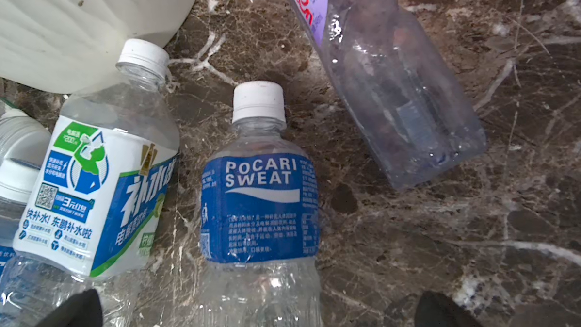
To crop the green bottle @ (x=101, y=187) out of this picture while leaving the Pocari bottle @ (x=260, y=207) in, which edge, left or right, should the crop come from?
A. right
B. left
B
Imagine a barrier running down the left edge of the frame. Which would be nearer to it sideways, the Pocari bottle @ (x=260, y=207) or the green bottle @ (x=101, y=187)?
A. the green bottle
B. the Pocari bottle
A
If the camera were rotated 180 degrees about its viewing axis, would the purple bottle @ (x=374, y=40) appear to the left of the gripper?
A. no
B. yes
B
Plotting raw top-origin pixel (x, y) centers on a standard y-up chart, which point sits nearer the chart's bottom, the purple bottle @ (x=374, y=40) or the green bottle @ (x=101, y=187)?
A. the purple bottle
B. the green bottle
A
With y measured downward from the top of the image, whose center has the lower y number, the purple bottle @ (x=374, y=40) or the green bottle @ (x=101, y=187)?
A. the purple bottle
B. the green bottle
A
